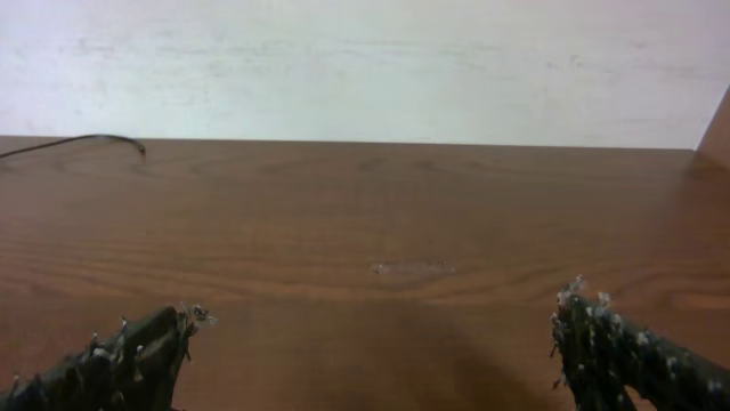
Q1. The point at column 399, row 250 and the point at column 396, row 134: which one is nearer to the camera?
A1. The point at column 399, row 250

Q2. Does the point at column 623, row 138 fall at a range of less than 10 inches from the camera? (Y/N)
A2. N

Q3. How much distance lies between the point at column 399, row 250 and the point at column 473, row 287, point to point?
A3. 3.2 inches

